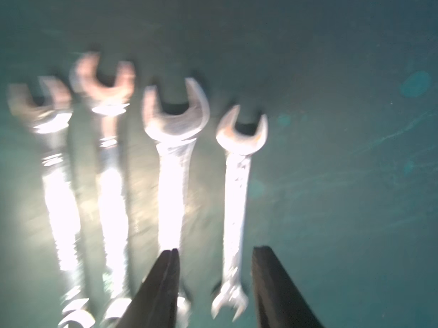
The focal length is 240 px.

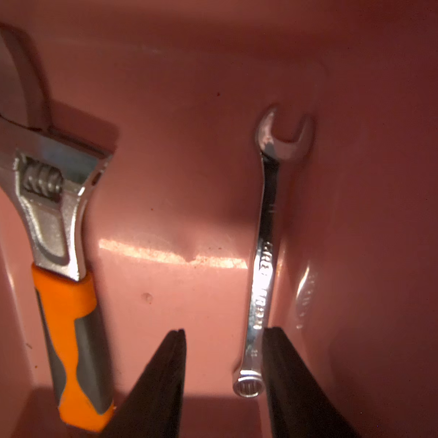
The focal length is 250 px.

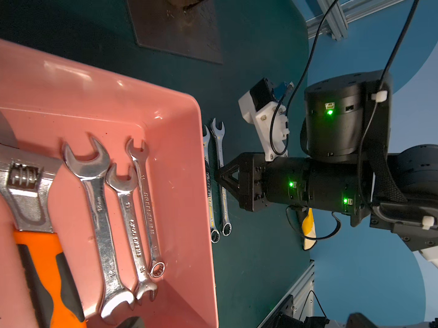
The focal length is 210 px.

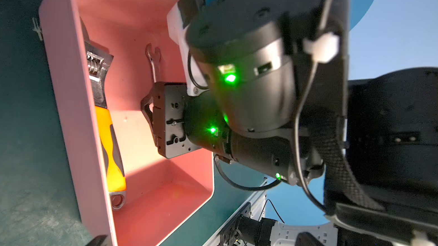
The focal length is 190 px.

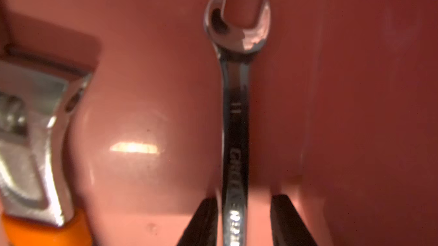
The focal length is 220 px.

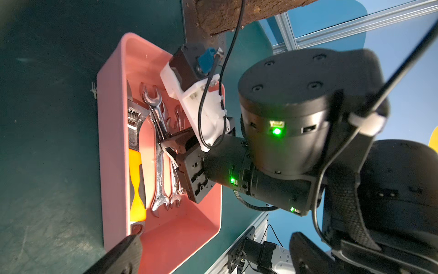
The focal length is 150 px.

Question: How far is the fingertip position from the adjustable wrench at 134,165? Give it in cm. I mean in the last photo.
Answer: 15.3 cm.

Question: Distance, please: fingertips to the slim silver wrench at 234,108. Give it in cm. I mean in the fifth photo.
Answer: Estimated at 5.2 cm.

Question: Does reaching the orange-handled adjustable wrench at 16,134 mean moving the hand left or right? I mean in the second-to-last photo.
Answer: Confirmed: left.

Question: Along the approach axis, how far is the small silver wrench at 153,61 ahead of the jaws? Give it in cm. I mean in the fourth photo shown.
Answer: The small silver wrench at 153,61: 20.8 cm.

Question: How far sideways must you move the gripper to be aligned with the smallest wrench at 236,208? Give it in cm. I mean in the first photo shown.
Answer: For the smallest wrench at 236,208: 1.3 cm right.

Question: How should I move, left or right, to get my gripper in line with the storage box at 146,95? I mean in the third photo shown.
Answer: Hmm, left.

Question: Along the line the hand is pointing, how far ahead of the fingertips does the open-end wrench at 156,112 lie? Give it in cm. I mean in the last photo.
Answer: 16.0 cm forward.

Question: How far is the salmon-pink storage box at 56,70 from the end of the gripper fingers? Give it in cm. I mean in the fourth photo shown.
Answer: I estimate 17.1 cm.

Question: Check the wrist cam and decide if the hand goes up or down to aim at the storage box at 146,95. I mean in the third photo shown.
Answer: In the picture, up.

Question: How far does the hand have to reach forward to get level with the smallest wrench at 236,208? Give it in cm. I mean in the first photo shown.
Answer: 6.0 cm more.

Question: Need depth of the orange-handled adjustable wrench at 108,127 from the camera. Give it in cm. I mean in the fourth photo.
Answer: Estimated at 20.6 cm.

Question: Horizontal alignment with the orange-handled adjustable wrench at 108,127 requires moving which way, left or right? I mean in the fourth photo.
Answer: My answer: left.

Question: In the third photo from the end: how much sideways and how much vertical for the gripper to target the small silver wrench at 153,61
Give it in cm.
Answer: The offset is 7.4 cm left and 3.9 cm up.

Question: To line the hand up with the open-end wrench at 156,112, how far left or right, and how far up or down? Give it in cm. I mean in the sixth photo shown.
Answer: Move the gripper 9.0 cm left and 2.2 cm up.

